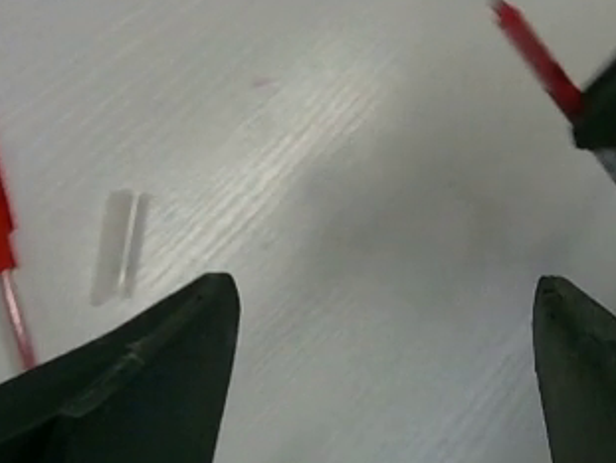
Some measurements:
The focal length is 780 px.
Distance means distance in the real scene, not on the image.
Question: Kindly provide the distance between the spot at pixel 296,388 and the spot at pixel 359,432.
Answer: 3.2 centimetres.

Question: How much larger is the depth of the spot at pixel 359,432 than that of the spot at pixel 205,321?
Answer: 18.3 centimetres.

Question: Tell me how far into the scene the spot at pixel 296,388 sits, measured from the camera.
Answer: 31.6 centimetres.

Question: Looking at this photo, what's the depth of the spot at pixel 391,78?
Answer: 35.7 centimetres.

Question: camera to the spot at pixel 605,349 distance pls
Answer: 9.9 centimetres.

Question: Find the distance between the spot at pixel 577,272 and the spot at pixel 605,349.
Answer: 27.4 centimetres.

Question: distance from camera to the spot at pixel 311,179?
Answer: 33.7 centimetres.

Question: Could you estimate how far the spot at pixel 577,272 is from the camera?
Answer: 35.8 centimetres.

